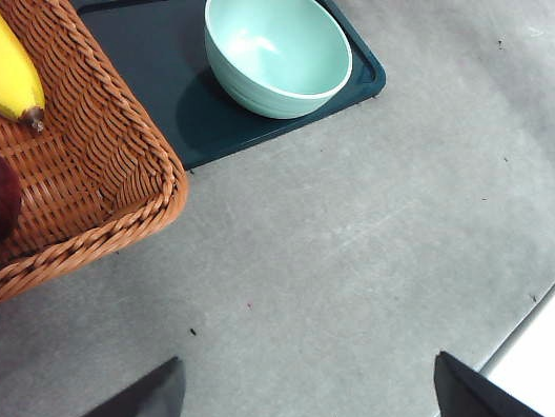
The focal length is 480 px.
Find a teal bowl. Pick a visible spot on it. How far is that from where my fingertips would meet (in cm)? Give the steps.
Where the fingertips would meet: at (315, 368), depth ≈ 12.3 cm
Teal bowl: at (279, 53), depth ≈ 43.4 cm
Ahead = object depth − fingertip depth = 43.4 − 12.3 = 31.1 cm
Right of the fingertips ≈ -3.1 cm
Down from the fingertips ≈ -21.1 cm
Distance = √(ahead² + right² + down²) = √(31.1² + (-3.1)² + (-21.1)²) = 37.7 cm
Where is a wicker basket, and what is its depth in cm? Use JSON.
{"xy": [104, 179], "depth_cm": 31.0}
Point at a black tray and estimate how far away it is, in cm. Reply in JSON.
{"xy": [150, 39], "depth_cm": 39.1}
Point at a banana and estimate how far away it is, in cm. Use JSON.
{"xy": [3, 76], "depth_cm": 27.7}
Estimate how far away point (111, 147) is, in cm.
29.9
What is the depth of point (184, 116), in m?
0.373
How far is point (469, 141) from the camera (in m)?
0.514
